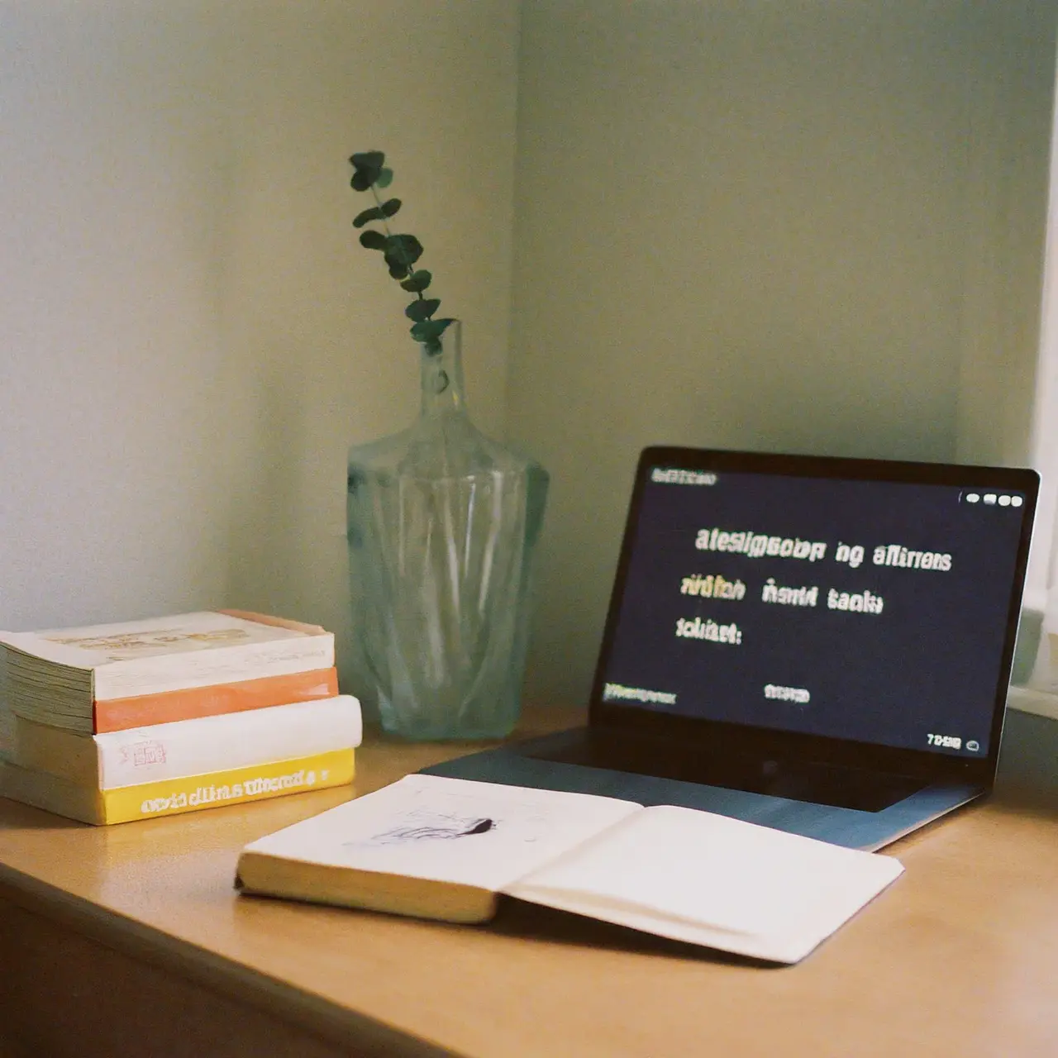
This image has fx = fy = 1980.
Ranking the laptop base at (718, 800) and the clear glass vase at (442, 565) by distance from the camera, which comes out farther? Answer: clear glass vase
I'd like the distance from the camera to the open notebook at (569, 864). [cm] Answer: 80.0
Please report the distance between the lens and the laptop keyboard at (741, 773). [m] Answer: 0.982
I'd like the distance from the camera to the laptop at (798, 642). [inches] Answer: 40.3
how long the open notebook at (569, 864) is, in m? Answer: 0.261
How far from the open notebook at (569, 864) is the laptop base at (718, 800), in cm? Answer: 13.6
